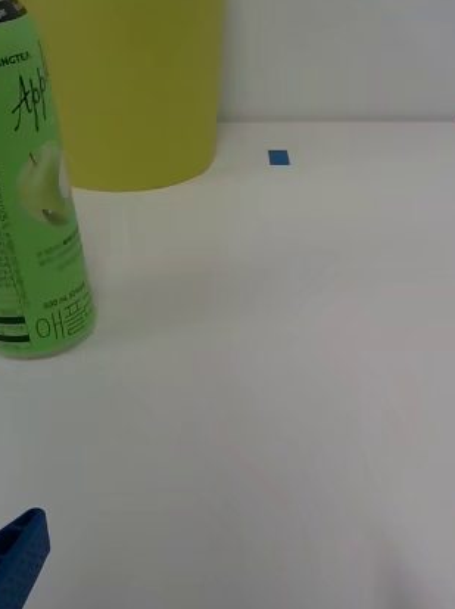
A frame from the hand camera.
Identify the one closer to the camera: point (281, 490) or point (103, 363).
A: point (281, 490) B: point (103, 363)
A
how far away is point (209, 528) from the camera in this shot
A: 40.4 cm B: 23.1 cm
B
Estimate the distance from the camera to point (122, 431).
A: 27.6 cm B: 13.1 cm
A
Order point (145, 472) and point (382, 34) by distance to the camera: which is closest?
A: point (382, 34) B: point (145, 472)
B
quick q: point (443, 566) under 10 cm from the cam?
A: Yes B: No
B
